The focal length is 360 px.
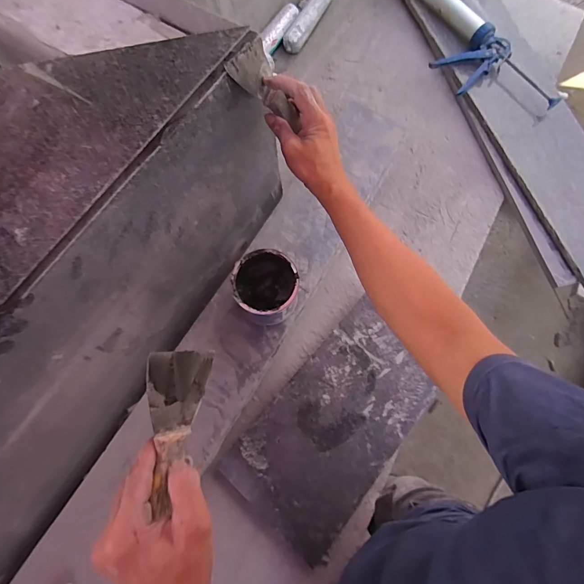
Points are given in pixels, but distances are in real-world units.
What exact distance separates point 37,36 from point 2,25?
0.174 feet

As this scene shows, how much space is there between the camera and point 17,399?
15.95 inches

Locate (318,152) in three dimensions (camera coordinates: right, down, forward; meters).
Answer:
(0.035, -0.178, 0.431)

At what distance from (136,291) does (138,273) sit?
0.029 m

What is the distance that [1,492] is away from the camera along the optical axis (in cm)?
49.2

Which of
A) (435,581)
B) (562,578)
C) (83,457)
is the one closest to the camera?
(562,578)

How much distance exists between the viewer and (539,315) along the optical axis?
149.8 cm

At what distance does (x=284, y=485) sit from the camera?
65.1 cm

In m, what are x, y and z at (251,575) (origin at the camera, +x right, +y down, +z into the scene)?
(-0.060, 0.448, 0.649)

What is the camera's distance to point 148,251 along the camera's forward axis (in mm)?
455

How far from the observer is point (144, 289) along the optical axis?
1.647 ft

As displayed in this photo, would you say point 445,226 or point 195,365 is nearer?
point 195,365

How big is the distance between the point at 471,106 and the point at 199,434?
3.074ft

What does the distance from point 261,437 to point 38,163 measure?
0.522 metres

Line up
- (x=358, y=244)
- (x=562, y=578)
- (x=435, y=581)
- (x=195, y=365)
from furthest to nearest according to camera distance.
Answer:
(x=358, y=244) > (x=195, y=365) > (x=435, y=581) > (x=562, y=578)

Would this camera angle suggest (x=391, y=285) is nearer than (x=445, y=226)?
Yes

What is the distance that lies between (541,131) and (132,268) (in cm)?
94.7

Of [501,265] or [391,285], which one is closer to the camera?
[391,285]

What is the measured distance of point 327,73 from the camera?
892 mm

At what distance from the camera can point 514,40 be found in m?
0.902

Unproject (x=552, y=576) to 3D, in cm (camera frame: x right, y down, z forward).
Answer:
(13.1, 14.0, 18.7)

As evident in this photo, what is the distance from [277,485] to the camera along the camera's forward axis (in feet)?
2.131

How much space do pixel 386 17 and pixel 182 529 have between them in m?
1.241
